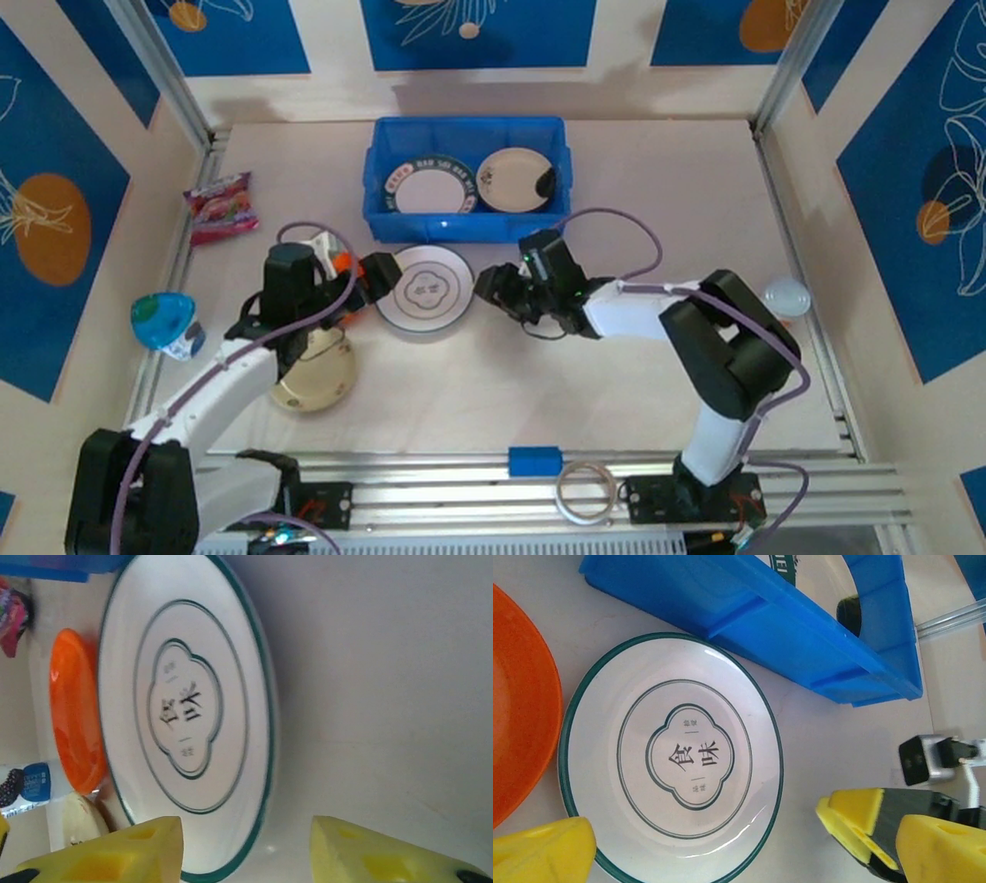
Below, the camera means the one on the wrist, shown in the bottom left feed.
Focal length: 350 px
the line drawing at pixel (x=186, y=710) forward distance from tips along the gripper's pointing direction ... 4 in
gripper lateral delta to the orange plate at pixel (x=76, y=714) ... Left: 7 in
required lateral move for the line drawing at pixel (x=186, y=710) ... Left
